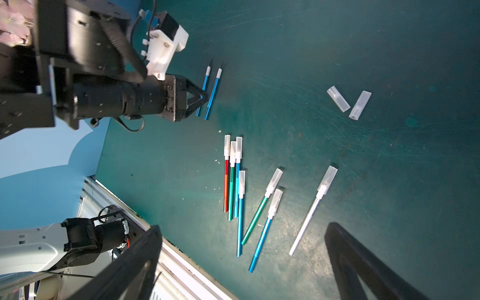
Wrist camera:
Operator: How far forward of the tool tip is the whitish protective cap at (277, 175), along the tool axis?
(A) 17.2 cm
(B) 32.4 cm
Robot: A
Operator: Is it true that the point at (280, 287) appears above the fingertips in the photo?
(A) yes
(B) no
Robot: B
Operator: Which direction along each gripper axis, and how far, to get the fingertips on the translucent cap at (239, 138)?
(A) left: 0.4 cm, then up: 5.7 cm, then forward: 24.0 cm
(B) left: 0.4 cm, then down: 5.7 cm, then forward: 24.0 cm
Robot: B
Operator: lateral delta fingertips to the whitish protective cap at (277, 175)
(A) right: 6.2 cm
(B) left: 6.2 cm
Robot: A
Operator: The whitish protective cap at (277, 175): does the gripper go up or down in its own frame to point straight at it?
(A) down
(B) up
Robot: A
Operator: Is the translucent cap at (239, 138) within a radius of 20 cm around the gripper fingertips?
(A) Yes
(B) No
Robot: B
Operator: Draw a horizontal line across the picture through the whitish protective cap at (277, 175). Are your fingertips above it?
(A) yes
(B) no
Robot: B
